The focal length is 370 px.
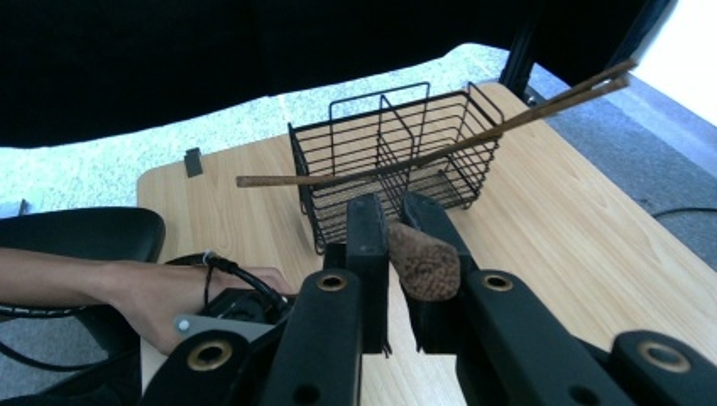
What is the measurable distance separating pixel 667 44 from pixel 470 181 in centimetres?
169.9

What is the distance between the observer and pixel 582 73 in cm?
133.1

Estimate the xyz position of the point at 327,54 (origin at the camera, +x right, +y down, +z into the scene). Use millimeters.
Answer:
(-111, -539, 1343)

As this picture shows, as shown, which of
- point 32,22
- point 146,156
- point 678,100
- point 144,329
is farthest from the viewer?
point 678,100

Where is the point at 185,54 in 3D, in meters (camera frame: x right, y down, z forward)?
(-0.528, -0.451, 1.119)

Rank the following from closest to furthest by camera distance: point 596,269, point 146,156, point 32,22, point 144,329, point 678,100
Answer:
point 144,329 < point 596,269 < point 32,22 < point 146,156 < point 678,100

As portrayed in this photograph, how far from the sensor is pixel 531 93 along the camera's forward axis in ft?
5.402

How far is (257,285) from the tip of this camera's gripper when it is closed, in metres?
0.199

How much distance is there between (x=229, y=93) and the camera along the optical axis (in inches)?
50.92

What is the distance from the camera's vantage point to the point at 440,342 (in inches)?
3.10

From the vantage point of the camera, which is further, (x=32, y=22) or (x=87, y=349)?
(x=87, y=349)

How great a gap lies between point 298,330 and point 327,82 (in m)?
1.462

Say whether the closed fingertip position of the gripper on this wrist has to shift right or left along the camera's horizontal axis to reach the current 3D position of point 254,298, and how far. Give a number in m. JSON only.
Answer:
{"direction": "left", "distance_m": 0.089}

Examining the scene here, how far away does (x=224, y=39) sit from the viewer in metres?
1.140

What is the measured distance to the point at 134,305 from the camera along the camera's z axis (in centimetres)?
30.2

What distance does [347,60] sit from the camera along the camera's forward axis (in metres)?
1.396

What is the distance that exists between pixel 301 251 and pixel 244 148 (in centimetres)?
20.2

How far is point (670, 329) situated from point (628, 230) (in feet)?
0.397

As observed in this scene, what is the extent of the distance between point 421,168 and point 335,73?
40.58 inches

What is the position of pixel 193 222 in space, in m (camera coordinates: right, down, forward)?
(-0.203, 0.025, 0.454)

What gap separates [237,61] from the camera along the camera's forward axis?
47.87 inches

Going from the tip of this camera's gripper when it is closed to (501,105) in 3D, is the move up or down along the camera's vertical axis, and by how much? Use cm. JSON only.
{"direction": "up", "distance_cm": 16.5}

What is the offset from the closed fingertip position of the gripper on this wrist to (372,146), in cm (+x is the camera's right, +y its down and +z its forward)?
(1.4, -8.9, 43.0)

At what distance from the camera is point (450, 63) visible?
1823 millimetres

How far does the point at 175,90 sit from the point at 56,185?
605 mm

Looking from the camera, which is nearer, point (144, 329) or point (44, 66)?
point (144, 329)

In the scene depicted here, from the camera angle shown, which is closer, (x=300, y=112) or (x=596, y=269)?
(x=596, y=269)
